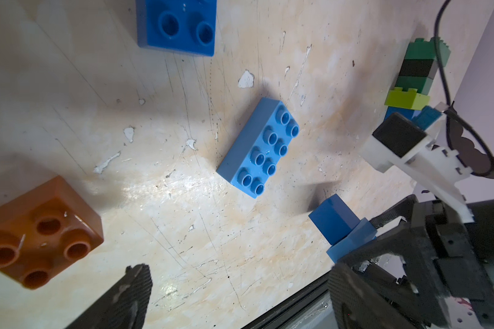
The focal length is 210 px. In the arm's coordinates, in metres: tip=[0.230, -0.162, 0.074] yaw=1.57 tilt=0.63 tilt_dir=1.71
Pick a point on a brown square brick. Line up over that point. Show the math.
Brown square brick: at (34, 236)
Going straight down, the gripper lands at: (183, 208)
Error right in the picture ≈ -0.069 m
Error up in the picture ≈ 0.025 m, ignoring height (the point only appears below the landing spot because of the viewpoint)
Picture right, in the arm's axes = (cos(yaw), sin(yaw)) = (cos(1.57), sin(1.57)) = (0.001, 1.000)
Picture up, in the arm's axes = (-sin(yaw), cos(yaw)) = (-1.000, 0.001)
Move = error right · picture right + error up · picture up = -0.069 · (0.001, 1.000) + 0.025 · (-1.000, 0.001) = (-0.025, -0.069) m
New position = tip + move = (0.230, -0.162) + (-0.025, -0.069) = (0.205, -0.231) m
Length of the move = √((-0.025)² + (-0.069)²) = 0.073 m
Already lined up (within 0.02 m)? 0.073 ≥ 0.02, so no
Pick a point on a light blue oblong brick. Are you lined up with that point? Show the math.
Light blue oblong brick: at (259, 147)
Going straight down, the gripper lands at: (183, 208)
Error right in the picture ≈ 0.051 m
Error up in the picture ≈ 0.037 m
Picture right, in the arm's axes = (cos(yaw), sin(yaw)) = (cos(1.57), sin(1.57)) = (0.001, 1.000)
Picture up, in the arm's axes = (-sin(yaw), cos(yaw)) = (-1.000, 0.001)
Move = error right · picture right + error up · picture up = 0.051 · (0.001, 1.000) + 0.037 · (-1.000, 0.001) = (-0.037, 0.051) m
New position = tip + move = (0.230, -0.162) + (-0.037, 0.051) = (0.193, -0.111) m
Length of the move = √((-0.037)² + 0.051²) = 0.063 m
Lined up (within 0.02 m)? 0.063 ≥ 0.02, so no
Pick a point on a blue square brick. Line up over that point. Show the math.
Blue square brick: at (178, 16)
Going straight down, the gripper lands at: (183, 208)
Error right in the picture ≈ -0.003 m
Error up in the picture ≈ 0.102 m
Picture right, in the arm's axes = (cos(yaw), sin(yaw)) = (cos(1.57), sin(1.57)) = (0.001, 1.000)
Picture up, in the arm's axes = (-sin(yaw), cos(yaw)) = (-1.000, 0.001)
Move = error right · picture right + error up · picture up = -0.003 · (0.001, 1.000) + 0.102 · (-1.000, 0.001) = (-0.102, -0.003) m
New position = tip + move = (0.230, -0.162) + (-0.102, -0.003) = (0.128, -0.165) m
Length of the move = √((-0.102)² + (-0.003)²) = 0.102 m
Already lined up (within 0.02 m)? 0.102 ≥ 0.02, so no
